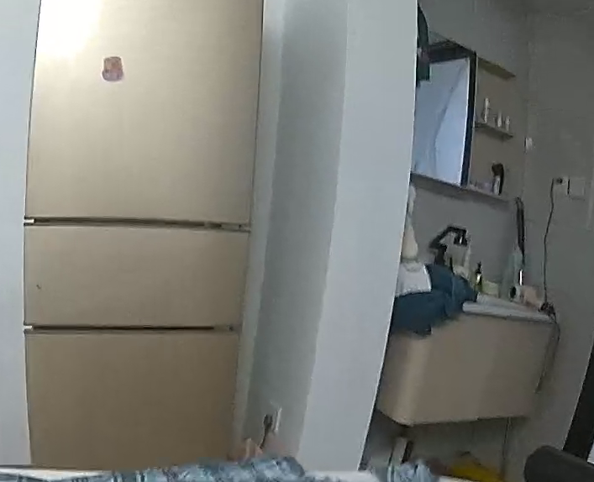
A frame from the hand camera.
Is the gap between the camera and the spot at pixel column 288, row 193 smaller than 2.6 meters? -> yep
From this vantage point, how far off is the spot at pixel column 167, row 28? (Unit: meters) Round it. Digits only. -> 1.11
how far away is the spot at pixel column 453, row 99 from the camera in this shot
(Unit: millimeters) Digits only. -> 2132
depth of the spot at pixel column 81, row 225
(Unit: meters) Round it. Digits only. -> 1.07
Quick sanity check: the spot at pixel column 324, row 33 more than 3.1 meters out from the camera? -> nope
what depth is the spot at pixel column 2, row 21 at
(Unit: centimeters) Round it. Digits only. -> 137
